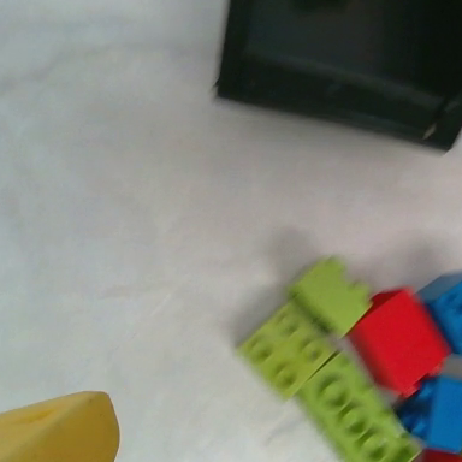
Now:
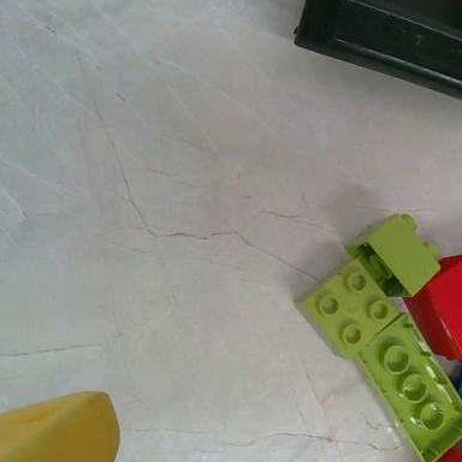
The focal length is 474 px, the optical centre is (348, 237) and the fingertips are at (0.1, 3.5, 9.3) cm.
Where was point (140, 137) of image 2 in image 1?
[69, 200]
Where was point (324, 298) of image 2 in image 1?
[258, 344]
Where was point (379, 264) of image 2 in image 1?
[310, 306]
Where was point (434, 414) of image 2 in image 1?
[377, 446]
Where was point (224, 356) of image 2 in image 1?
[165, 407]
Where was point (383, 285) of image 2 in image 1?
[318, 326]
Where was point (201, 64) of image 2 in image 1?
[127, 123]
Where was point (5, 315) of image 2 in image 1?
out of view
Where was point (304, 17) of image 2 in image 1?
[222, 74]
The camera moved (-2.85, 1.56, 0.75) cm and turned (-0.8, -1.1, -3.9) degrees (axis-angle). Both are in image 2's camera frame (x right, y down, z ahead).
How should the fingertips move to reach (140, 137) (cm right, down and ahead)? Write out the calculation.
In image 1: (69, 200)
Lens distortion: small
Without the rotation = (69, 200) rotated by (0.8, 1.1, 3.9) degrees = (84, 175)
Disparity in x = 84 - 140 = -56 px
Pixels from centre = 84 - 348 = -264 px
Depth = (focal length * move right - pixels from centre * move ahead) / disparity = (474 * (-2.85) - (-264) * 0.75) / (-56) = (-1350.9 - (-198)) / (-56) = -1152.9 / (-56) = 20.6 cm
Right of the camera = (x - centre x) * depth / focal length = (140 - 348) * 20.6 / 474 = -9.0 cm
Down from the camera = (y - centre y) * depth / focal length = (137 - 237) * 20.6 / 474 = -4.3 cm
From the fingertips = (right, down, depth) - fingertips = (-9.0, -4.3, 20.6) - (0.1, 3.5, 9.3) = (-9.1, -7.8, 11.3) cm
Is that point where the fingertips would close? no
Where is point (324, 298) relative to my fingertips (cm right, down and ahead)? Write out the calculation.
In image 1: (258, 344)
Lens distortion: small
Without the rotation = (258, 344) rotated by (0.8, 1.1, 3.9) degrees = (261, 331)
Disparity in x = 261 - 324 = -63 px
Pixels from centre = 261 - 348 = -87 px
Depth = (focal length * move right - pixels from centre * move ahead) / disparity = (474 * (-2.85) - (-87) * 0.75) / (-63) = (-1350.9 - (-65.25)) / (-63) = -1285.65 / (-63) = 20.4 cm
Right of the camera = (x - centre x) * depth / focal length = (324 - 348) * 20.4 / 474 = -1.0 cm
Down from the camera = (y - centre y) * depth / focal length = (298 - 237) * 20.4 / 474 = 2.6 cm
From the fingertips = (right, down, depth) - fingertips = (-1.0, 2.6, 20.4) - (0.1, 3.5, 9.3) = (-1.1, -0.9, 11.1) cm
Is that point where the fingertips would close? no
